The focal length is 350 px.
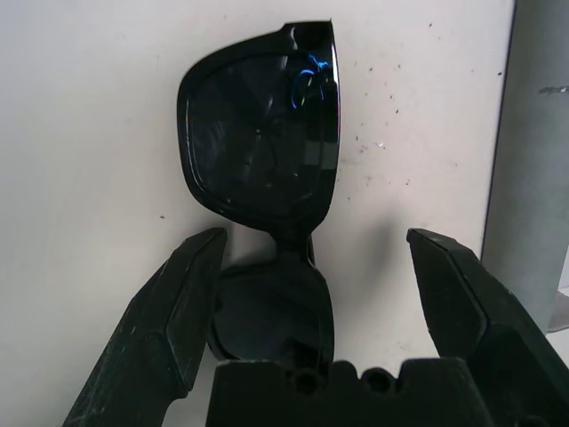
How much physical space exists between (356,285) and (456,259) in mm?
63

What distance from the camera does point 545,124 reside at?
0.444 feet

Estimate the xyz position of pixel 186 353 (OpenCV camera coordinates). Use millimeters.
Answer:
(-23, 35, 85)

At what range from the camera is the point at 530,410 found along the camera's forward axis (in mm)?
69

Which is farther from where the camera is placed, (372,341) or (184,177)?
(372,341)

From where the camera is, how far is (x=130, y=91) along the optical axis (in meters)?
0.106

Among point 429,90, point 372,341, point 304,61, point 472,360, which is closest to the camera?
point 472,360

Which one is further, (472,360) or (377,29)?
(377,29)

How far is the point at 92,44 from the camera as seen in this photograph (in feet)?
0.326

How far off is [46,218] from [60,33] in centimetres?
5.6

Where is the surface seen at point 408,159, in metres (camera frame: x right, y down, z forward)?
(0.051, -0.021, 0.140)

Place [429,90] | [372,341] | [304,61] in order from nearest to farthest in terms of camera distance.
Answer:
[304,61] < [429,90] < [372,341]

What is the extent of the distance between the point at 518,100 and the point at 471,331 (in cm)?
10.5

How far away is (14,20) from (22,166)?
40 millimetres

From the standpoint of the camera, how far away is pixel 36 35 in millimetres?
95

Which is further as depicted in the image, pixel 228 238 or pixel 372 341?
pixel 372 341

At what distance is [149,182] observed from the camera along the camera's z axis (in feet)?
0.384

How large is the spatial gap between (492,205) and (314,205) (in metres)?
0.096

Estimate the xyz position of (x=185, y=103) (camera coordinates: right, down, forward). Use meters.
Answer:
(-0.030, -0.034, 0.111)

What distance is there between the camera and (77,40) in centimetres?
9.8

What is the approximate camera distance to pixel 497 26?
0.426 feet

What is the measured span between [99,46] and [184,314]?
0.260 ft

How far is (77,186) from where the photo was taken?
11.2 cm
